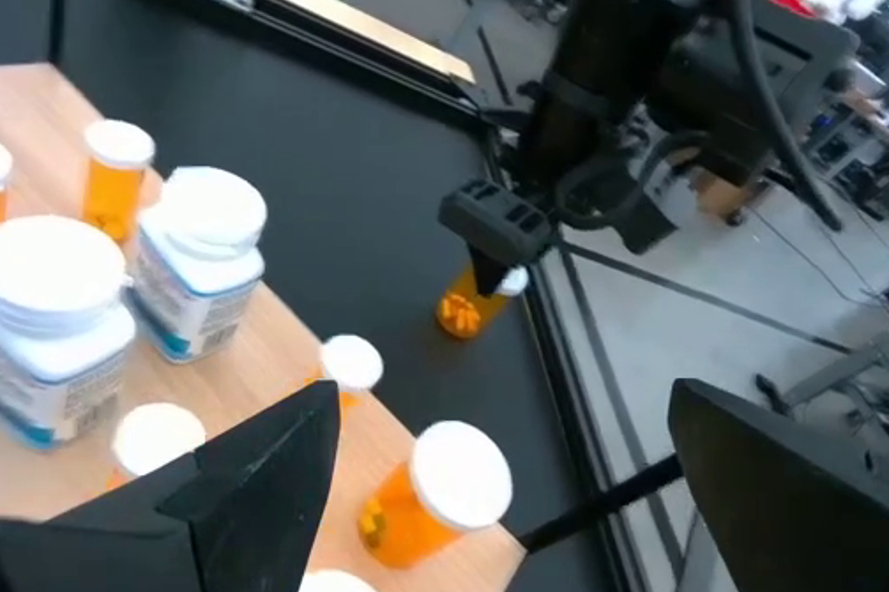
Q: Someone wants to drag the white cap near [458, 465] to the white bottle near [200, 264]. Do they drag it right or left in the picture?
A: Left.
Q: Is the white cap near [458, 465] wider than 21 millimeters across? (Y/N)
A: Y.
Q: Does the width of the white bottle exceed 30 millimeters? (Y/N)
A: Y.
